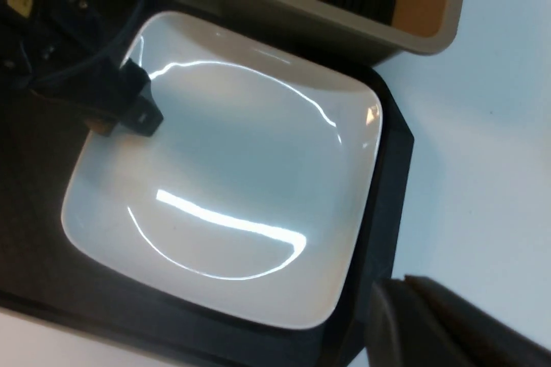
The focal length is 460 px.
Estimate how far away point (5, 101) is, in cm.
40.2
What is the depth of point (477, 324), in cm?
8.8
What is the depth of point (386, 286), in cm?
10.4
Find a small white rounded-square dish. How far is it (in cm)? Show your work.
Position in the image: (214, 207)
Opposite edges: (181, 298), (277, 49)
Apparent size = √((277 − 181)² + (298 − 49)²) = 267 px
Real size ≈ 24.4 cm
Depth = focal length × real size / apparent size = 460 × 24.4 / 267 = 42.0 cm
